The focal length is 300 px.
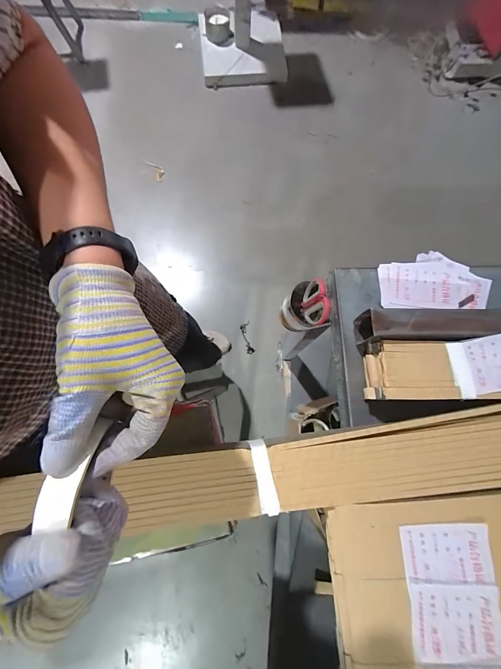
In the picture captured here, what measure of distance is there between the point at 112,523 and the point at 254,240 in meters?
1.377

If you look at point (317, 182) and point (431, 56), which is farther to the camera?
point (431, 56)

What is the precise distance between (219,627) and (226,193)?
1.859 meters

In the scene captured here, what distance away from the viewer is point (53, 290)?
19.3cm

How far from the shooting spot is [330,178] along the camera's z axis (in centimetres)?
153.1

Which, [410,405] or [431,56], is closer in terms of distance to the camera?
[410,405]

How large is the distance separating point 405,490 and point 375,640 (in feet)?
0.529

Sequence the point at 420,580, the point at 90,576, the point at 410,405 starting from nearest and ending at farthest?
the point at 90,576
the point at 420,580
the point at 410,405

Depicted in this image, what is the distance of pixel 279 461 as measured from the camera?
374 millimetres

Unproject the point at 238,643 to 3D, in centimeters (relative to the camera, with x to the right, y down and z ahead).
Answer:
(-4.3, 112.5, 108.5)

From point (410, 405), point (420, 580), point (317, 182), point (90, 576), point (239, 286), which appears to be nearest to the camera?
point (90, 576)

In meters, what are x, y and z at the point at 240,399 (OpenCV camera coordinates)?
(-0.040, 0.272, 1.251)

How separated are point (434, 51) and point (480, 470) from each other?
94.75 inches

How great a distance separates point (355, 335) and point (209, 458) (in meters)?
0.288

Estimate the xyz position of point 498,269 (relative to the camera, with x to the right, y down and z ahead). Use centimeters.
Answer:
(43.5, -11.3, 52.1)

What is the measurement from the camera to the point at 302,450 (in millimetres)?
378

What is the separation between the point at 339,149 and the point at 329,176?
131mm

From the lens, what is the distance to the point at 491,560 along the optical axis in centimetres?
35.7

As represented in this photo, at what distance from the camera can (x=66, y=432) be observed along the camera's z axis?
17.4 cm

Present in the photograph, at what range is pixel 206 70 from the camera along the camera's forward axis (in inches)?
68.05

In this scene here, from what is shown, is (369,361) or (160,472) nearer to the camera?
(160,472)

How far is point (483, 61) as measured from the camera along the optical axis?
166.0 cm

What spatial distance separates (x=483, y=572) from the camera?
350 millimetres
